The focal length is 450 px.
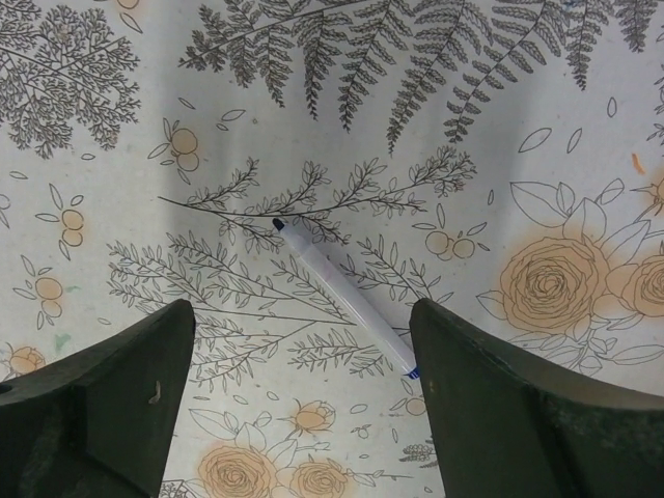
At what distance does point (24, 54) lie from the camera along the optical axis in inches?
6.35

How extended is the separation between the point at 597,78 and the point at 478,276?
0.260 feet

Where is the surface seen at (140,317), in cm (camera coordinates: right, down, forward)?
(-8.6, 3.1, 19.5)

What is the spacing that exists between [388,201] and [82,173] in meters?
0.123

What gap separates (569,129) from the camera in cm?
16.2

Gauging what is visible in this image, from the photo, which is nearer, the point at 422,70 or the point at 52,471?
the point at 52,471

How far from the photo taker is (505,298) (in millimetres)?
184

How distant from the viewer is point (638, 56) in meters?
0.154

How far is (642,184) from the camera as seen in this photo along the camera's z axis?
16.7 centimetres

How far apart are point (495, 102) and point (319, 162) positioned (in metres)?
0.065

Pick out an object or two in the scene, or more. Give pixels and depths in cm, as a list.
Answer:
- white pen (343, 296): 17.8 cm

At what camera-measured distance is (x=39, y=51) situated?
161 millimetres

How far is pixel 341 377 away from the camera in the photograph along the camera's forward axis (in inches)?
7.83

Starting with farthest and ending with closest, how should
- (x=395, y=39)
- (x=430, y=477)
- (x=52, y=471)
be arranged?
1. (x=430, y=477)
2. (x=395, y=39)
3. (x=52, y=471)

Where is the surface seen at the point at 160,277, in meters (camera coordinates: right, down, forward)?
(-0.074, 0.012, 0.188)

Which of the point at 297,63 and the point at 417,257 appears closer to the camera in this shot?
the point at 297,63

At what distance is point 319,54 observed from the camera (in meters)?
0.158

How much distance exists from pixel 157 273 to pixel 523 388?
6.06 inches
